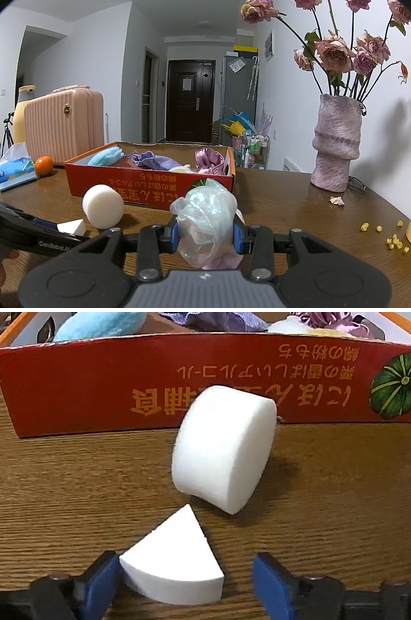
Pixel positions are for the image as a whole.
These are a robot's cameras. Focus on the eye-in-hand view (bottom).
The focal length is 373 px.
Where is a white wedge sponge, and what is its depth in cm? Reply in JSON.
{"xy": [173, 565], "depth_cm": 15.0}
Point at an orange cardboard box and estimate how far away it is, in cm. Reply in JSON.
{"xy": [141, 377], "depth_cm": 22.8}
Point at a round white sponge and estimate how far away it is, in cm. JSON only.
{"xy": [222, 449], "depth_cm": 16.3}
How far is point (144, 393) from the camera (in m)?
0.237
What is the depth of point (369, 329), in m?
0.335
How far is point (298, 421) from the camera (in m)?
0.265
